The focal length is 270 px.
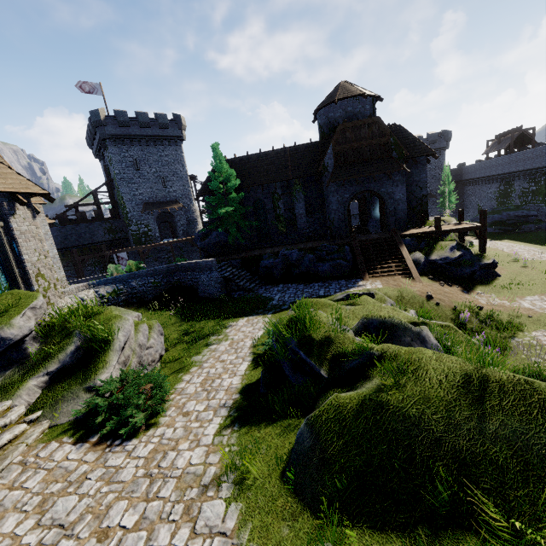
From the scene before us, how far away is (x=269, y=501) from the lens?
4.36 meters

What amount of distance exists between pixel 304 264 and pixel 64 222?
3297 cm

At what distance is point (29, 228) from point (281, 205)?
61.8 ft

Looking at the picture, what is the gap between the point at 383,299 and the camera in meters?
13.6

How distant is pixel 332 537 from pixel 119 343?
737 cm

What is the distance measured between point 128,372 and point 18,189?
1122cm

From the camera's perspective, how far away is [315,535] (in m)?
3.84

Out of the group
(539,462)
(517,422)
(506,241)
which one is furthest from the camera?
(506,241)

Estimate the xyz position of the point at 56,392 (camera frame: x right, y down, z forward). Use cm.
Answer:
(-571, 314, 720)

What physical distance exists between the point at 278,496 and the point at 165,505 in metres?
1.91

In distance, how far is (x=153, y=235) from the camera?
39031 mm

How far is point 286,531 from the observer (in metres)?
3.94

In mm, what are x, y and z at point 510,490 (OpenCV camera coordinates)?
(3061, 2809, 3518)

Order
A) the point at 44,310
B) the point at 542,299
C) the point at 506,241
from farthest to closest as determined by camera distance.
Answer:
the point at 506,241, the point at 542,299, the point at 44,310

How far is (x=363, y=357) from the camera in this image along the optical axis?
6.26 m

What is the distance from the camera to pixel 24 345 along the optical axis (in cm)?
753

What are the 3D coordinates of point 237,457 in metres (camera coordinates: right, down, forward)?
(-0.69, 3.60, 5.32)

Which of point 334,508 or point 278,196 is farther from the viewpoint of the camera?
point 278,196

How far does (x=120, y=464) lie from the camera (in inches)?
220

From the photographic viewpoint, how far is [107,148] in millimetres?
35500

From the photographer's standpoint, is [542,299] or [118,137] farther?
[118,137]

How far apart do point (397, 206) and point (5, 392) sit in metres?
24.5
